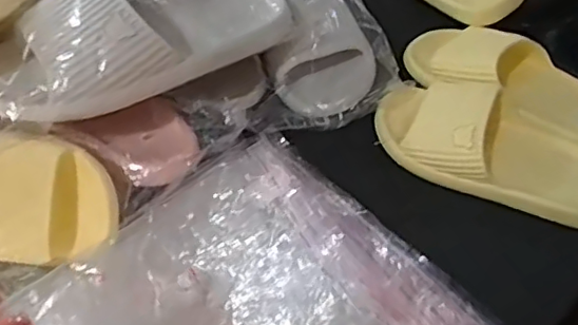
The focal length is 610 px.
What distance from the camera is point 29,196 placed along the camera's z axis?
48.5 centimetres

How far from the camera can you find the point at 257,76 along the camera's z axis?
2.142 feet

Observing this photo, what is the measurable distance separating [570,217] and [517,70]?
167 mm

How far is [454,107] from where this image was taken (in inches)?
22.49

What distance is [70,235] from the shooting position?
49.9 centimetres

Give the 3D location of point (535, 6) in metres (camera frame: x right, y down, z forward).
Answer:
(0.288, -0.182, 0.706)

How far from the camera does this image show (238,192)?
0.490 meters

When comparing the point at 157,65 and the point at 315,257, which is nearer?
the point at 315,257

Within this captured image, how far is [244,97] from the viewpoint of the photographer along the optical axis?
2.023ft

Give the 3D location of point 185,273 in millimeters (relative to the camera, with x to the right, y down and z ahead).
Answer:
(-80, 87, 482)

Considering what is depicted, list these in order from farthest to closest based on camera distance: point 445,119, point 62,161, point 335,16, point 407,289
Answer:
point 335,16 > point 445,119 > point 62,161 > point 407,289

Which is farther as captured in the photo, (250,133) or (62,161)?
(250,133)

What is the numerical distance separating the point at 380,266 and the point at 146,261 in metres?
0.181

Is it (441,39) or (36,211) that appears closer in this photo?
(36,211)

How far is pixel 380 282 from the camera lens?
450 mm

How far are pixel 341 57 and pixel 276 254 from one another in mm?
239

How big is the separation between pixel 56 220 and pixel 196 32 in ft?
0.682

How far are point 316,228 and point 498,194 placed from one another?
7.23 inches

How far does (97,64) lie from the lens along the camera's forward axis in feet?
1.666

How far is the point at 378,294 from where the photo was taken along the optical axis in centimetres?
44.7

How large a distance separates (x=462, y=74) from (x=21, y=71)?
15.68 inches

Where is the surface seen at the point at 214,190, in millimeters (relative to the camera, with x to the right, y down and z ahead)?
(-58, 22, 492)

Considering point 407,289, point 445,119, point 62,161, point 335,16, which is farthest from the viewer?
point 335,16
